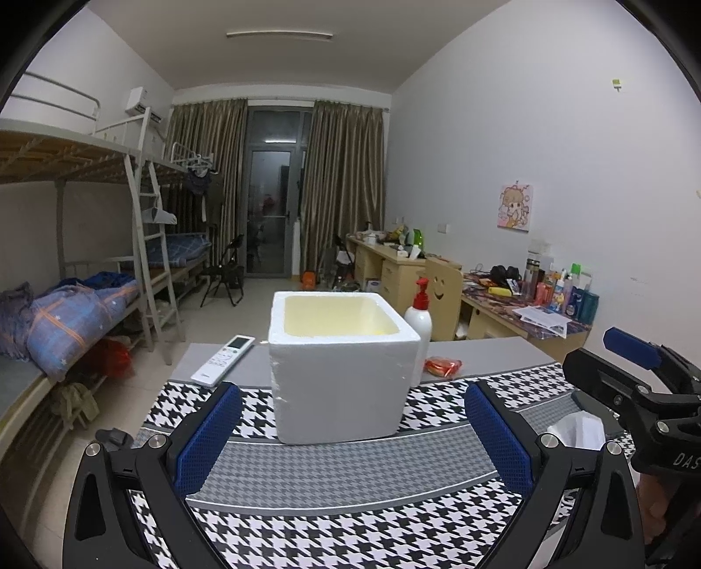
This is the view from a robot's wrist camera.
What depth would a depth sensor at the camera report for the spot at x=214, y=349?
0.53 m

How far from the camera would you say the spot at x=576, y=271 is?
1.01 m

Let me know the depth of the spot at x=237, y=145.
3.06 m

how far away is the spot at x=317, y=78 from the camera in this shot
2.82 m

camera to the spot at x=176, y=388 distance pls
0.39 m

Report the point-to-point distance between the spot at x=317, y=78 and the spot at x=214, y=349.
4.06 m

distance from camera to the spot at x=134, y=215?
1.29 m

